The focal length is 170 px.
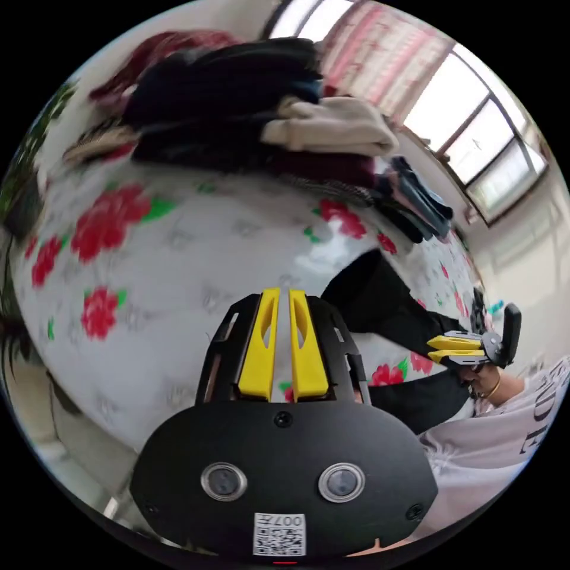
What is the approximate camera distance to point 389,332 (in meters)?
0.335

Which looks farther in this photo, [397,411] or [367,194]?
[367,194]

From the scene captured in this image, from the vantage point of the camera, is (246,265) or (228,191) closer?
(246,265)

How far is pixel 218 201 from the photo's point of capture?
32.2 centimetres

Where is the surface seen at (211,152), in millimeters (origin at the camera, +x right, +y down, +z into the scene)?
(-185, -339, 307)

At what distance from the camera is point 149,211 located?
0.842 feet

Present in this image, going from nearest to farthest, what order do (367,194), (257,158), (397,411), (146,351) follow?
(146,351) < (397,411) < (257,158) < (367,194)

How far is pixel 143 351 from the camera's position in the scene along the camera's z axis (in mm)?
178

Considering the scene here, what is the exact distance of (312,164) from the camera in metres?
0.347

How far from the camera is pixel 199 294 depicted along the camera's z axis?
24.0 cm

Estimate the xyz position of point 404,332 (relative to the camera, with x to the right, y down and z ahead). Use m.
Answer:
(0.298, 0.106, 0.352)

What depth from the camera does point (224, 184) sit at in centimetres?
34.8

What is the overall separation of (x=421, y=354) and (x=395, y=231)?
0.457 meters

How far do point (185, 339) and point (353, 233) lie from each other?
0.463m

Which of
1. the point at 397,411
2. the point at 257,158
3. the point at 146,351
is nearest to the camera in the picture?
the point at 146,351

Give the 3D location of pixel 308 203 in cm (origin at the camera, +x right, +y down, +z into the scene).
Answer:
(6.0, -23.5, 41.8)

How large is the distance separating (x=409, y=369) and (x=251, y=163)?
64.8 cm

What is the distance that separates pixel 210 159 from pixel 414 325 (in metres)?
0.694

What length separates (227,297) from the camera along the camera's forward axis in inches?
9.99

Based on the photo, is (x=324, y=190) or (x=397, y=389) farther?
(x=324, y=190)

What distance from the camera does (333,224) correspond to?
0.416m

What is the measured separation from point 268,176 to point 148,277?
40.2 cm

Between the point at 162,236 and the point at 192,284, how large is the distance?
122mm
